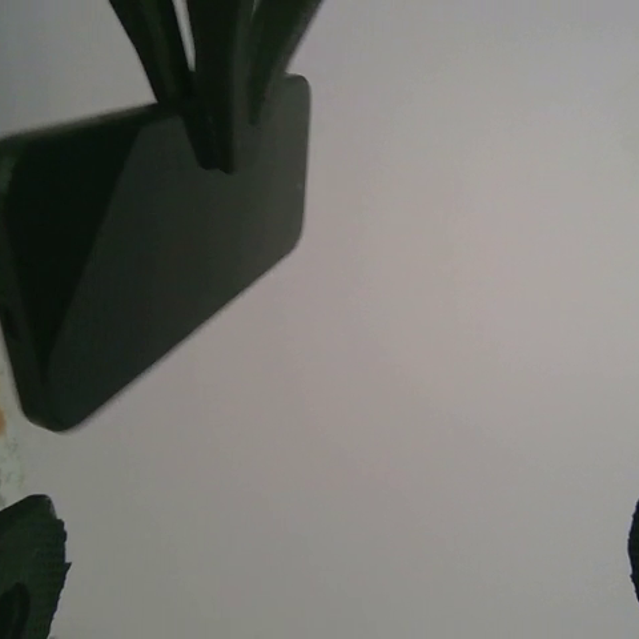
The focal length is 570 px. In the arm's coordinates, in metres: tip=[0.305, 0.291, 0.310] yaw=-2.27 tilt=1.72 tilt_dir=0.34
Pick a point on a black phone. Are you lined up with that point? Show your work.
Black phone: at (131, 236)
Spot straight below the gripper: left of the picture
Offset right in the picture ≈ -0.078 m (measured in the arm's xy plane; from this camera angle, the point appears right of the landing spot)
Offset up in the picture ≈ 0.002 m
Picture right, in the arm's axes = (cos(yaw), sin(yaw)) = (cos(-2.27), sin(-2.27)) = (-0.644, -0.765)
Picture up, in the arm's axes = (-sin(yaw), cos(yaw)) = (0.765, -0.644)
Move = offset right · picture right + offset up · picture up = -0.078 · (-0.644, -0.765) + 0.002 · (0.765, -0.644) = (0.052, 0.058) m
Goal = tip + move = (0.305, 0.291) + (0.052, 0.058) = (0.357, 0.349) m
Distance to move = √(0.052² + 0.058²) = 0.078 m
Lined up (within 0.02 m)? 0.078 ≥ 0.02, so no
